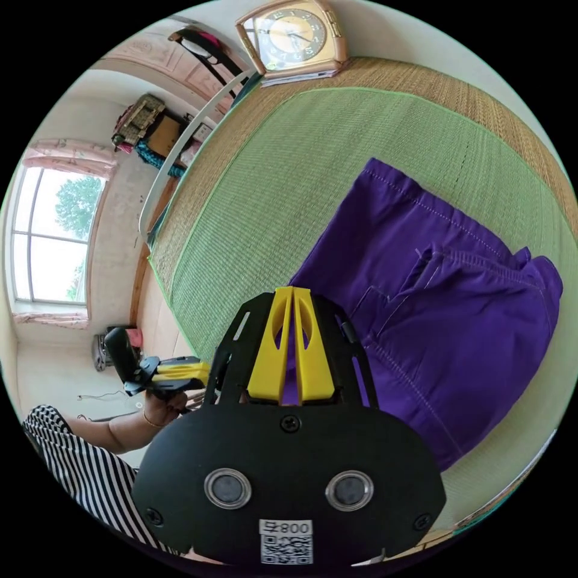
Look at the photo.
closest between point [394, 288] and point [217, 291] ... point [394, 288]
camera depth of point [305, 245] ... 213 mm
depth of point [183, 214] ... 390 mm
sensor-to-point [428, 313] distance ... 132 mm
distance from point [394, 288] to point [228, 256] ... 258 mm
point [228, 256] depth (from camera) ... 281 mm
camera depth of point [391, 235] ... 152 mm
